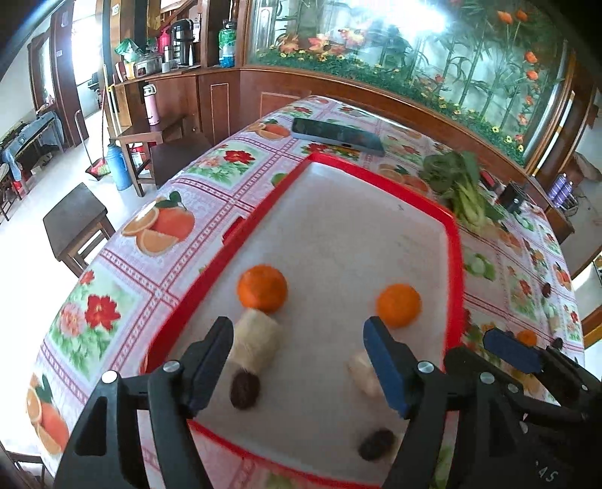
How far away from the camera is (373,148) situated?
13.60 inches

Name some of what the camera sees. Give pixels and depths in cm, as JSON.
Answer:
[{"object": "red tray", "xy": [455, 263], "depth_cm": 20.6}]

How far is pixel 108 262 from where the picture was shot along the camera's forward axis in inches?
6.52

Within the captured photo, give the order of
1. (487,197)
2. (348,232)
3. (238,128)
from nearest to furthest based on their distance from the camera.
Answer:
(348,232)
(487,197)
(238,128)

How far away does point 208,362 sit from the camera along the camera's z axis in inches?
3.09

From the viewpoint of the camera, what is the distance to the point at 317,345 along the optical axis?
16.3cm

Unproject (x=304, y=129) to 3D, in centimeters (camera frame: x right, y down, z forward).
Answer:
(1.1, -21.8, 34.4)

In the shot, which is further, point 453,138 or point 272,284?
point 453,138

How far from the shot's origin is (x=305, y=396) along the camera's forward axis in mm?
140

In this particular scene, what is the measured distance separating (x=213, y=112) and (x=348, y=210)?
1.29 metres

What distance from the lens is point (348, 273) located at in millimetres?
204

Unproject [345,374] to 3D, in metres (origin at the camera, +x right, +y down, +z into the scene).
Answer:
(0.036, 0.084, 0.153)

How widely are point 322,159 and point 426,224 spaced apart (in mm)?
154

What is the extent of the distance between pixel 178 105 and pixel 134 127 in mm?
309

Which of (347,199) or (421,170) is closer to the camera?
(347,199)

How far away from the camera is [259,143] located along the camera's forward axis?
1.012 feet

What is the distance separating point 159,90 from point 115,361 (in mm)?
1502

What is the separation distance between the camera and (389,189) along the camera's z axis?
261 millimetres
